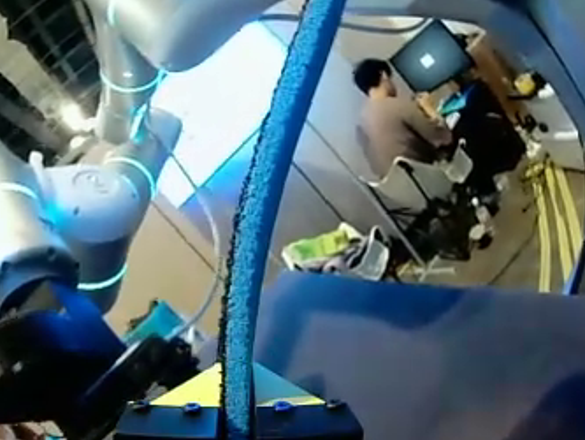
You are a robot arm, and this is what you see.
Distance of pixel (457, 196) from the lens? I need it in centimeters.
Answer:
190.4 cm
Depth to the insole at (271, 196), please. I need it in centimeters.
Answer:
7.9 cm
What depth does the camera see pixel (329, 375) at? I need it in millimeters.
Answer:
441 mm
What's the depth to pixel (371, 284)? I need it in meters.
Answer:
0.578 m
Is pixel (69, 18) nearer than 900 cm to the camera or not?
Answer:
Yes
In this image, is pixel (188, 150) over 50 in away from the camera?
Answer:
Yes
